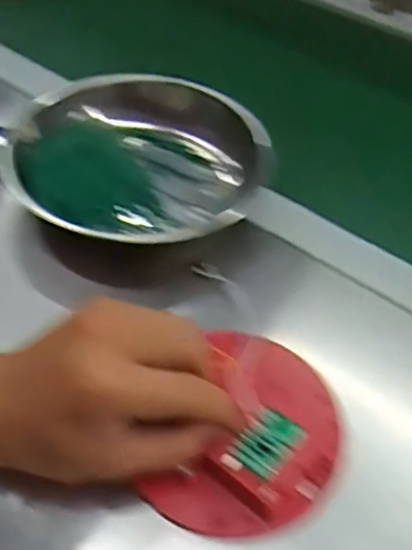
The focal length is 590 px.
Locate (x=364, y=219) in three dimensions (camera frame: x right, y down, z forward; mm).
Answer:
(247, -84, 960)

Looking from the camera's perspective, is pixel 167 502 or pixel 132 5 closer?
pixel 167 502

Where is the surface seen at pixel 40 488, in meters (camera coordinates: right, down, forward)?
(-0.085, 0.110, 0.292)

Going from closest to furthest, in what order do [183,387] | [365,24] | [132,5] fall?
1. [183,387]
2. [365,24]
3. [132,5]

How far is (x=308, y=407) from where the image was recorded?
12.97 inches

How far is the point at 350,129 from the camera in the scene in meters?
0.890

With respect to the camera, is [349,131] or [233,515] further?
[349,131]

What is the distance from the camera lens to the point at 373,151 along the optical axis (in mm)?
916

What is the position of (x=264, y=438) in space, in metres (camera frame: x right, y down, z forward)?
(0.030, 0.084, 0.300)

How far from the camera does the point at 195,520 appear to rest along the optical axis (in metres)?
0.285

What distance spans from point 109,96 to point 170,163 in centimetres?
7.2

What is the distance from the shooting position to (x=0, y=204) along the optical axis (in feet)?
1.413

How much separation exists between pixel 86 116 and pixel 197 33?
0.626 m

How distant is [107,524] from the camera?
1232mm

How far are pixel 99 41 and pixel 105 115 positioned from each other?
1.573 feet

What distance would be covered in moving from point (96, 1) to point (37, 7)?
8.6cm

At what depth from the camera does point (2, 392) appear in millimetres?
274

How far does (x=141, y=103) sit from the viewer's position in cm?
49.9

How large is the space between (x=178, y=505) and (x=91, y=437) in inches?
2.43

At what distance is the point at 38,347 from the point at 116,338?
0.050m

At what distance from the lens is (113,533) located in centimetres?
123.4

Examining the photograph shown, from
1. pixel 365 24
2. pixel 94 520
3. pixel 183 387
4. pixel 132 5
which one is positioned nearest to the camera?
pixel 183 387

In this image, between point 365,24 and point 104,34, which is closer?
point 365,24
